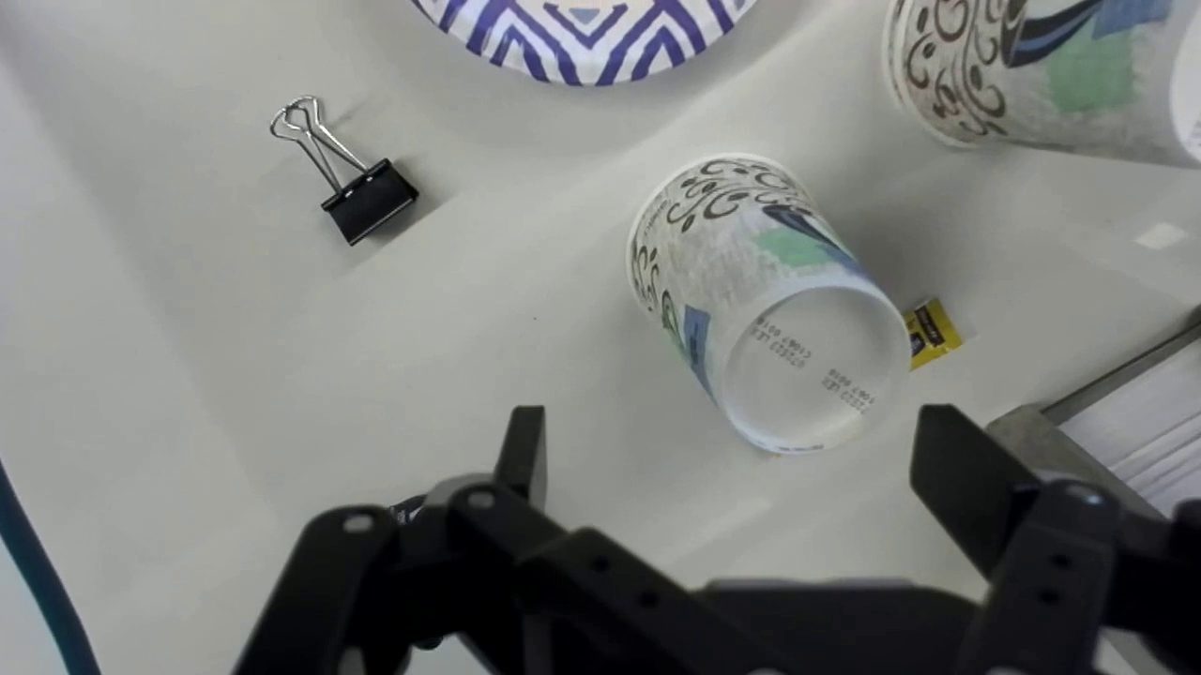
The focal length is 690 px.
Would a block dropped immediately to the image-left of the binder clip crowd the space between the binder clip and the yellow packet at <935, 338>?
no
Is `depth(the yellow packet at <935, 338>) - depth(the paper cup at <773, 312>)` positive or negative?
positive
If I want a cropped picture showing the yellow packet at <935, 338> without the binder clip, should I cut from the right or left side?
left
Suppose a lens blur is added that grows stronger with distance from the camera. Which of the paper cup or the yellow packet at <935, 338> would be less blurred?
the paper cup
